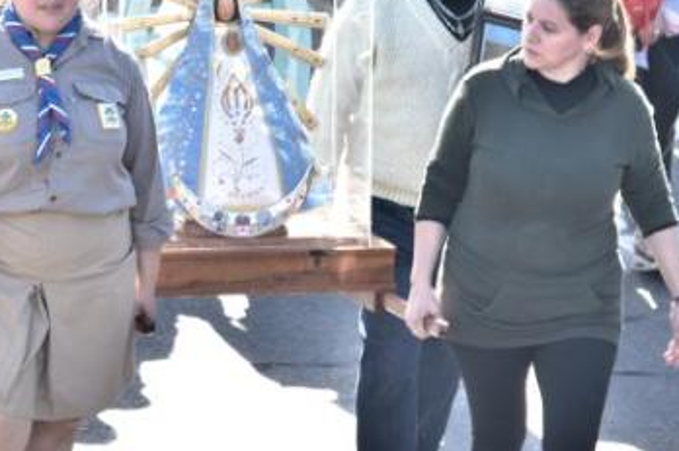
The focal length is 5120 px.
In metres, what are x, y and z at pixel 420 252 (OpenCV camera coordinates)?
(0.21, 0.07, 13.21)

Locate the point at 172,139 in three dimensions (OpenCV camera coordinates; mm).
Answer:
(-454, -234, 13944)

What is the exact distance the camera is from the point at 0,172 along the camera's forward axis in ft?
41.7

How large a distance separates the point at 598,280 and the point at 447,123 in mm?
563

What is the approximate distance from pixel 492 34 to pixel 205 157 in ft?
3.19

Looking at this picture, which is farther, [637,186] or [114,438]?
[114,438]

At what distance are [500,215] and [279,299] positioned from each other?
238 inches

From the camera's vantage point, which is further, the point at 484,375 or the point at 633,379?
the point at 633,379

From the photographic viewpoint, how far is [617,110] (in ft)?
43.6

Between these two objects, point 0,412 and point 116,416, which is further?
point 116,416

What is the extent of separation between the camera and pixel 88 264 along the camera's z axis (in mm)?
12893

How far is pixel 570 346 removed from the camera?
13.2 metres

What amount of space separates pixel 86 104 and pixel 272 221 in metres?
1.19

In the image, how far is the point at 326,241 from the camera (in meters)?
13.8

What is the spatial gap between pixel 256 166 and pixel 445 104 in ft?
2.32

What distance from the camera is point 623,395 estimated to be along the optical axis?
57.8ft

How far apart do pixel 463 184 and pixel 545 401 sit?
605 millimetres

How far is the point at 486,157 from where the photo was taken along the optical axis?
13.2 metres

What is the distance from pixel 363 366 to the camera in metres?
14.5

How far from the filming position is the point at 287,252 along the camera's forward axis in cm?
1357

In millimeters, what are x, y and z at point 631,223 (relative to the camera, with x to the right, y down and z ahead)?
(1169, -8, 20523)
